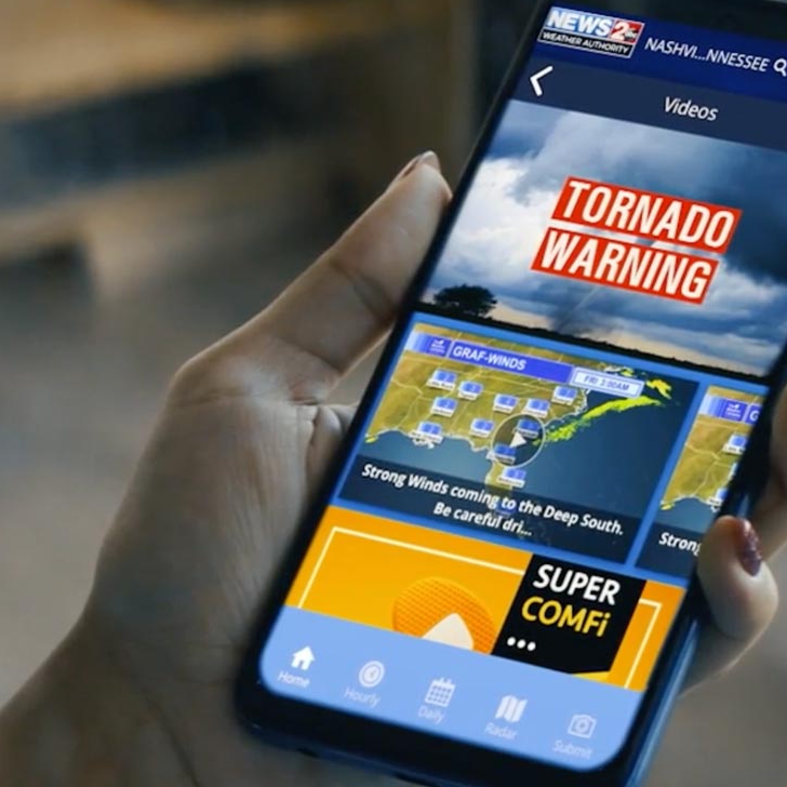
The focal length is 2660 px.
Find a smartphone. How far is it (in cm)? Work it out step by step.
Location: (583, 395)
Edge pixels: (396, 769), (776, 0)
Apparent size = sqrt((776 - 396)^2 + (769 - 0)^2) = 858 px
Actual size: about 15.0 cm
Depth = focal length * actual size / apparent size = 2660 * 15.0 / 858 = 46.5 cm
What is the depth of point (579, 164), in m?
0.478
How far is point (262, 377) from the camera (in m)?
0.498
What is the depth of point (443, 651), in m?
0.460
